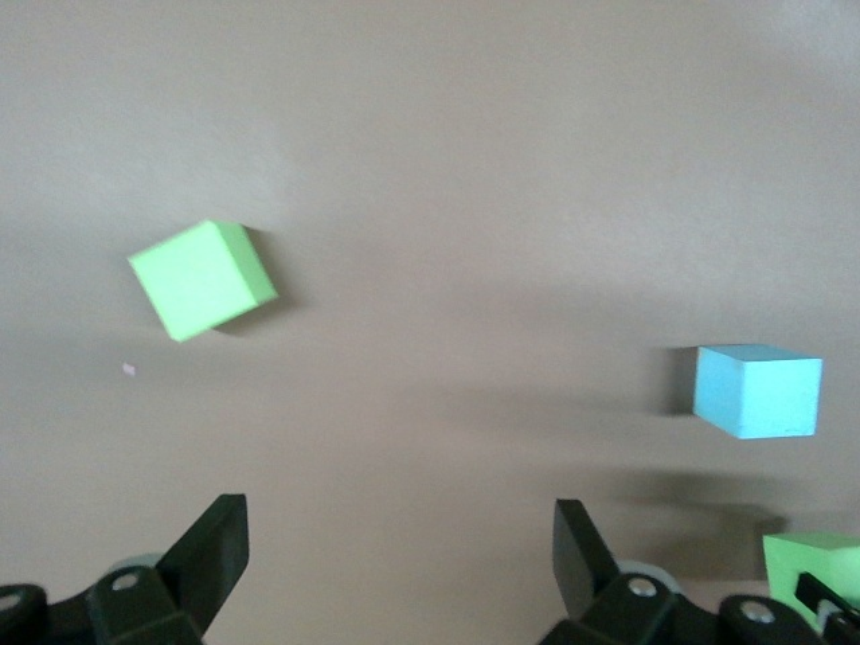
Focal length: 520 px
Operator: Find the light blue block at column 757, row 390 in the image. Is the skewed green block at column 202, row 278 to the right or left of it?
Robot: left
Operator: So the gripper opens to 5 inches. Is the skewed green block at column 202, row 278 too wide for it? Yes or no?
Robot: no
